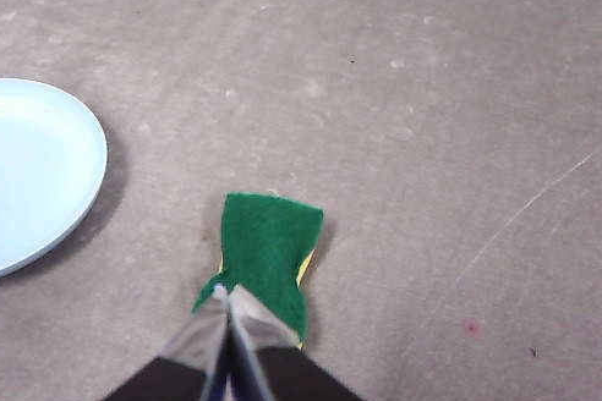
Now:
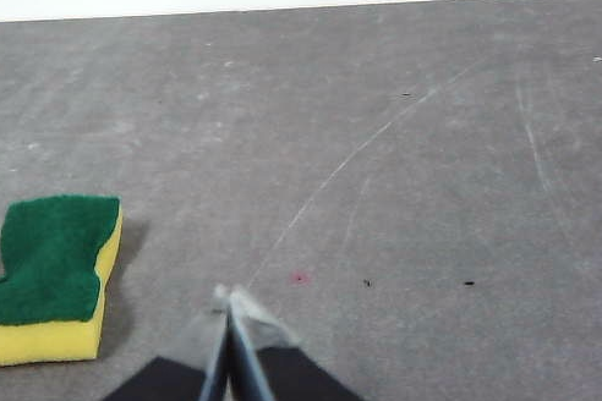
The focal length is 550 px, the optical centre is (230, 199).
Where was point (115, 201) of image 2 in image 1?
[320, 213]
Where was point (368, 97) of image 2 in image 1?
[574, 112]
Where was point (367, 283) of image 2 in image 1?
[534, 352]
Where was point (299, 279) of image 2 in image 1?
[471, 330]
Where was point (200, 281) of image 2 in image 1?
[381, 305]
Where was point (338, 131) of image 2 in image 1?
[534, 153]
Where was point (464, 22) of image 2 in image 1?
out of view
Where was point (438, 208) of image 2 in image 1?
out of view
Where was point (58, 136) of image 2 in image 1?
[253, 86]
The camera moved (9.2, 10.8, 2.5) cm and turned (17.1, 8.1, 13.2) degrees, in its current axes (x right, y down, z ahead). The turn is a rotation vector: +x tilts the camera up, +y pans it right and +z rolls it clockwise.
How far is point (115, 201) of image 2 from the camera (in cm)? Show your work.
Match in image 1: (320, 213)
Lens distortion: small
Corrected for the turn = (320, 213) rotated by (-17.1, -8.1, -13.2) degrees = (264, 368)
Disparity in y = 368 - 201 = 167 px
Pixels from centre = 368 - 199 = 169 px
Depth = (focal length · move down - pixels from centre · move ahead) / disparity = (550 · 10.8 - 169 · 2.5) / 167 = (5940 - 422.5) / 167 = 5517.5 / 167 = 33.0 cm
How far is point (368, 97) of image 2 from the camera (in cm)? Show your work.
Match in image 1: (574, 112)
Lens distortion: small
Corrected for the turn = (574, 112) rotated by (-17.1, -8.1, -13.2) degrees = (461, 215)
Disparity in y = 215 - 97 = 118 px
Pixels from centre = 215 - 199 = 16 px
Depth = (focal length · move down - pixels from centre · move ahead) / disparity = (550 · 10.8 - 16 · 2.5) / 118 = (5940 - 40) / 118 = 5900 / 118 = 50.0 cm
